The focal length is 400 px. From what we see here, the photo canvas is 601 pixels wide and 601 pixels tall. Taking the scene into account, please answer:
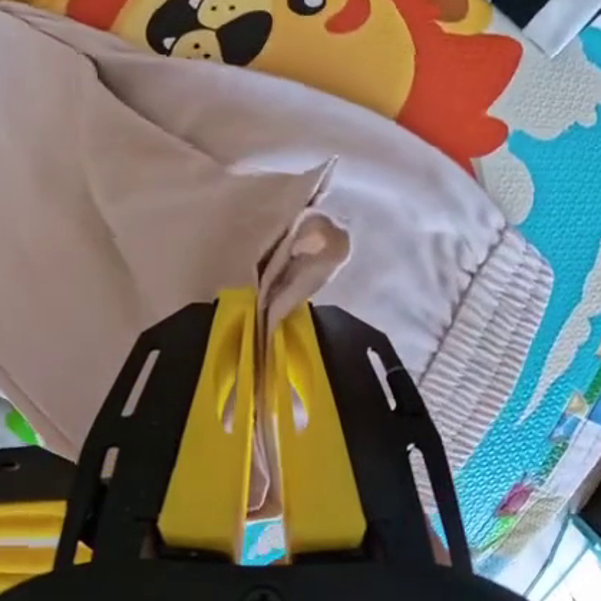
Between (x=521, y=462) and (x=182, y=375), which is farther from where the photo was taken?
(x=521, y=462)

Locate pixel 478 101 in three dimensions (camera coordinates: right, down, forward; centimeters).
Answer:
(13.5, -14.6, 26.5)

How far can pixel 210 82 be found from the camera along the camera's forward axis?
0.245m

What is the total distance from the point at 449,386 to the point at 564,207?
16.1cm

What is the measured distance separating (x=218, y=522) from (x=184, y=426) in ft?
0.069

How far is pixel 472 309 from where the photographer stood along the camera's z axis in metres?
0.272

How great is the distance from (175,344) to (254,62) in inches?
10.13

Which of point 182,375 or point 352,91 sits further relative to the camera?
point 352,91

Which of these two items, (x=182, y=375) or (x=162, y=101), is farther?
(x=162, y=101)

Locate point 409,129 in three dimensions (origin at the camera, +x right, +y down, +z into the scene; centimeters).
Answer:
(7.9, -12.0, 26.8)

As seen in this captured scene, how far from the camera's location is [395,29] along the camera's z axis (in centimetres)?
26.3

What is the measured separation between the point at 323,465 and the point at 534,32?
0.346 metres

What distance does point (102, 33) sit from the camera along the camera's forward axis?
0.257 metres

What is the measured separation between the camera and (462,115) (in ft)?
0.874

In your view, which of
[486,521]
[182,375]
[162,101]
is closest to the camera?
[182,375]

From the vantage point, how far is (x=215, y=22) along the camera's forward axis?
26.7 centimetres

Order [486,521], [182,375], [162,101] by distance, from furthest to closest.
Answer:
1. [486,521]
2. [162,101]
3. [182,375]

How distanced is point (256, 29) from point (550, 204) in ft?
0.846

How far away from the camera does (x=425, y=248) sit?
26.1cm

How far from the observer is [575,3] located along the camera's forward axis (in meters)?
0.212

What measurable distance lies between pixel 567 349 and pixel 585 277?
0.185 feet

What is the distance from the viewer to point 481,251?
0.877 feet

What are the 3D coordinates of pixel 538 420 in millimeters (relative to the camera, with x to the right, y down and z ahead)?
(188, 93, 280)
